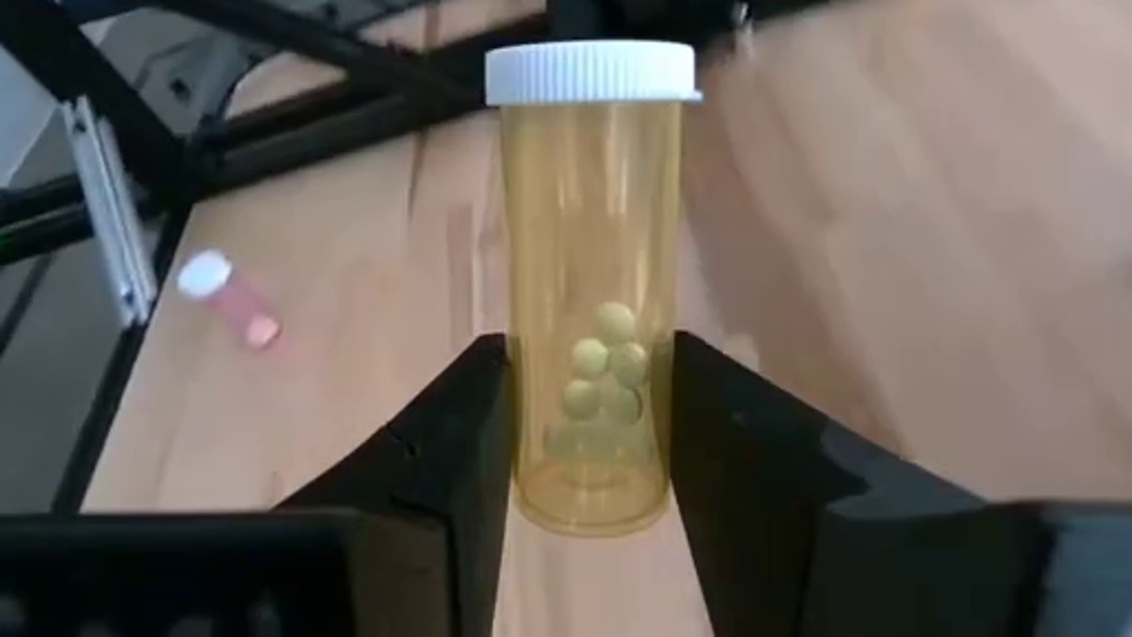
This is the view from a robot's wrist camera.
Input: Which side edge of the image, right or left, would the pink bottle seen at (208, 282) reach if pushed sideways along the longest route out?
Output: right
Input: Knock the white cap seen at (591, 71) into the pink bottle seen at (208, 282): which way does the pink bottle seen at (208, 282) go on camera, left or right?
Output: left
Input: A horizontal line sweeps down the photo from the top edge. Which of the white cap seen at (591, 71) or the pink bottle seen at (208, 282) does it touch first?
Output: the white cap
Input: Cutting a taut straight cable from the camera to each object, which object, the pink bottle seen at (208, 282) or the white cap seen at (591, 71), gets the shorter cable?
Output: the white cap
